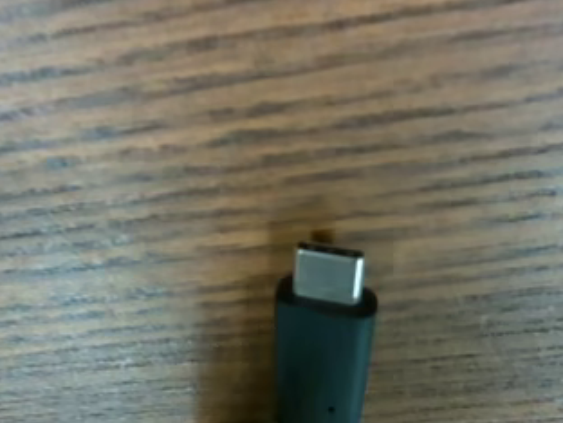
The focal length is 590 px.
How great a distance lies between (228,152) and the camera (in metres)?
0.063

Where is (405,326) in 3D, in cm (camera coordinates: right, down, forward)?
(1.6, 1.5, 7.6)

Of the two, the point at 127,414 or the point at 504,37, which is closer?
the point at 504,37

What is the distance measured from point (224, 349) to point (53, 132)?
0.036m

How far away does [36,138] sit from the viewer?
0.062 meters

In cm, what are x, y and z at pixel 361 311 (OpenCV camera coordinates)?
(0.9, 1.2, 6.9)

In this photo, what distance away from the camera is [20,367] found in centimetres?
8.0

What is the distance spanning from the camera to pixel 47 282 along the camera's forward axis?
7.2cm

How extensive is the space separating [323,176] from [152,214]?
0.020 metres

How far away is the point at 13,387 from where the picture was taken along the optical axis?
0.270ft

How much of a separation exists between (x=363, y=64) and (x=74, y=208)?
36 millimetres

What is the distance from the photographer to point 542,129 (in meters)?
0.062

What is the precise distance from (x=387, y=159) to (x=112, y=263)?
1.37 inches

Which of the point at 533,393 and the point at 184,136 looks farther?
the point at 533,393

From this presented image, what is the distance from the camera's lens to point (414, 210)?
67 millimetres

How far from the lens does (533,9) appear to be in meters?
0.056

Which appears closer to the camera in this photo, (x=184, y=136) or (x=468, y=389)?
(x=184, y=136)

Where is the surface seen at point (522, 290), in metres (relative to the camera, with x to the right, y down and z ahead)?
(0.030, 0.010, 0.073)

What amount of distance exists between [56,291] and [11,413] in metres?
0.026

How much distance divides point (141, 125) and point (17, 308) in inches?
1.25

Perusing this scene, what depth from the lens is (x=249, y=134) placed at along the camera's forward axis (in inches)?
2.45
